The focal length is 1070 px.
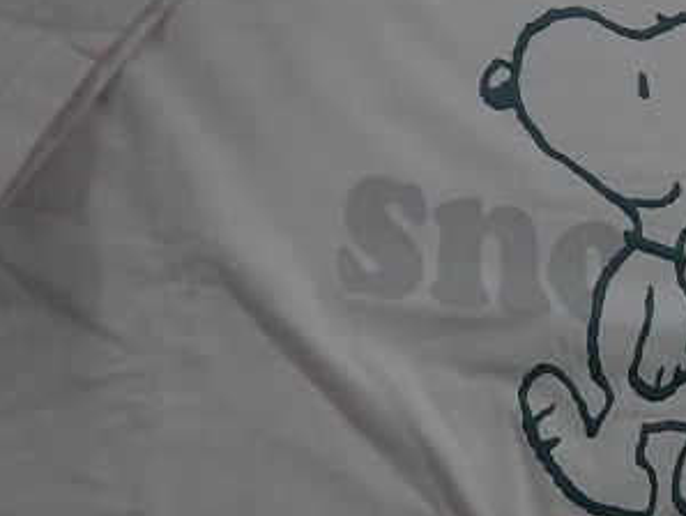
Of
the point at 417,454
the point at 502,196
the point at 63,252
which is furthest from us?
the point at 502,196

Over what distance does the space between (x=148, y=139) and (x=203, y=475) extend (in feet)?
0.287

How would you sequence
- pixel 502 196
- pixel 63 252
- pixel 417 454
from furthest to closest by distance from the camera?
pixel 502 196 > pixel 417 454 > pixel 63 252

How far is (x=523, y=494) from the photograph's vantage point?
12.05 inches

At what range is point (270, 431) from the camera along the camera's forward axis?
0.930ft

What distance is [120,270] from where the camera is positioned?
0.910ft

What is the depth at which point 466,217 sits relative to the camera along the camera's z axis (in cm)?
31.3

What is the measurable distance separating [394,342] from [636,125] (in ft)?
0.370

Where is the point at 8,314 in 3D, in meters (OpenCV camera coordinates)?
(-0.079, 0.014, 0.267)

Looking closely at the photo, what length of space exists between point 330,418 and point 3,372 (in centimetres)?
8.2

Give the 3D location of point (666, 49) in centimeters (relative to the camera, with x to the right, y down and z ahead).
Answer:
(10.8, -7.0, 35.1)

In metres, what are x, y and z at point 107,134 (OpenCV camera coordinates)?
(-0.059, -0.031, 0.283)

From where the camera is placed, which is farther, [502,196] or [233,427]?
[502,196]

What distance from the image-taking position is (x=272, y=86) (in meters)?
0.300

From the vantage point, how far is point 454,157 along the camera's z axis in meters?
0.315

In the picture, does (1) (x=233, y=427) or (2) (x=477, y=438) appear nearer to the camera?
(1) (x=233, y=427)

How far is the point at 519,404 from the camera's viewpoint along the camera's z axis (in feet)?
1.017

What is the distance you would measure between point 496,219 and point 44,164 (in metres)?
0.125

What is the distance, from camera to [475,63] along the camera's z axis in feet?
1.061

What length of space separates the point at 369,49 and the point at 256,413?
0.356 feet

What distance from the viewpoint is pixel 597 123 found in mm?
336

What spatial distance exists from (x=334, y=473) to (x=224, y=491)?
0.030 meters

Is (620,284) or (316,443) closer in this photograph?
(316,443)
